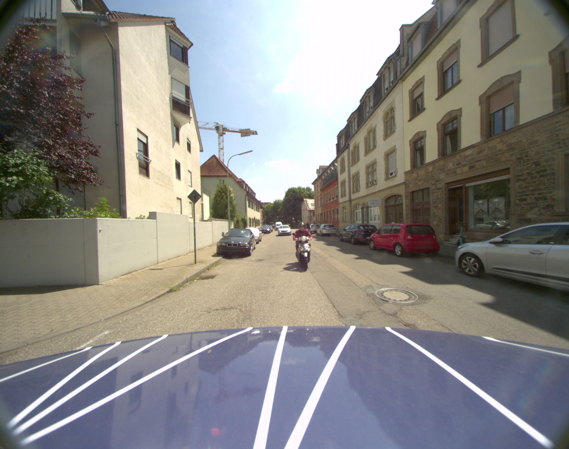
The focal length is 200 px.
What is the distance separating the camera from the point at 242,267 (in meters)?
7.95

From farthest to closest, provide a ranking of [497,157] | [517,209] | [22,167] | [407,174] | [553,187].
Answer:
1. [407,174]
2. [497,157]
3. [517,209]
4. [553,187]
5. [22,167]

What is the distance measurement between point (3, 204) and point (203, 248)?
337 inches

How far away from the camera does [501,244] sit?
4.66m

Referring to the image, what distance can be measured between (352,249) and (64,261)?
12141 mm

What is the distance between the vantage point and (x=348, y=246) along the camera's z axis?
1401 cm

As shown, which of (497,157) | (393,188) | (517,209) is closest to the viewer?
(517,209)

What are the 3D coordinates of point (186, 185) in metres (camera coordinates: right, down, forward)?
(-8.02, -3.35, 16.22)

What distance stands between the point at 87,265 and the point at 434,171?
15.5m

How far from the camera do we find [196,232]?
11696 mm

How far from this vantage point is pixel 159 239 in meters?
7.93

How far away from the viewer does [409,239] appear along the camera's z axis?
833 cm

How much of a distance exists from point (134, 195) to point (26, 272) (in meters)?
5.13

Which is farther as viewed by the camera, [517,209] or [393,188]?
[393,188]

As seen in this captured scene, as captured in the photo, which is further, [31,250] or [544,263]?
[31,250]

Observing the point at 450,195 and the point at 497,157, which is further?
the point at 450,195

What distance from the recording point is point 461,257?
5547 mm

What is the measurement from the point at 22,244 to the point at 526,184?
15.4 meters

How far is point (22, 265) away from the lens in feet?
15.7

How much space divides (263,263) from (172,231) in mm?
4326

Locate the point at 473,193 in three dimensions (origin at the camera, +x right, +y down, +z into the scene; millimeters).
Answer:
(9232, -1617, 9827)

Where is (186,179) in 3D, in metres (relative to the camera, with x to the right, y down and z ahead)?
(-8.03, -3.79, 16.17)

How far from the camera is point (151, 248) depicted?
7.37m
